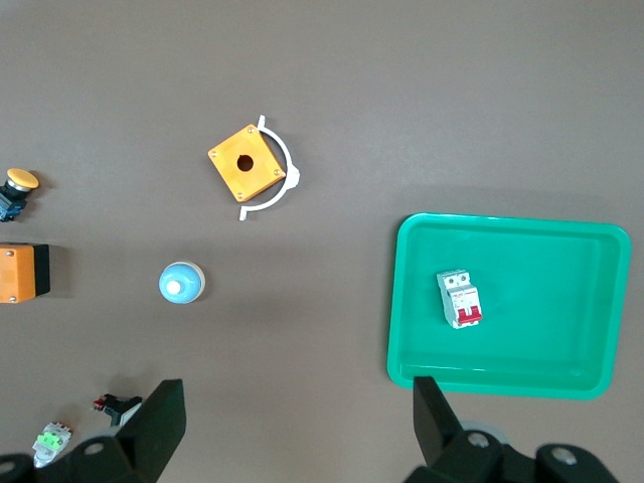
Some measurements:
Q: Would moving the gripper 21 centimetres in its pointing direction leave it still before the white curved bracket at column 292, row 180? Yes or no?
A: Yes.
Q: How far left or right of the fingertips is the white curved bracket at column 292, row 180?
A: That's 31 millimetres to the left.
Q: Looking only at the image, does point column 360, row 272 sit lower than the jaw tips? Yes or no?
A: No.
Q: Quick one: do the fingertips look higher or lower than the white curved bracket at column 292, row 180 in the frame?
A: The fingertips are lower in the frame.
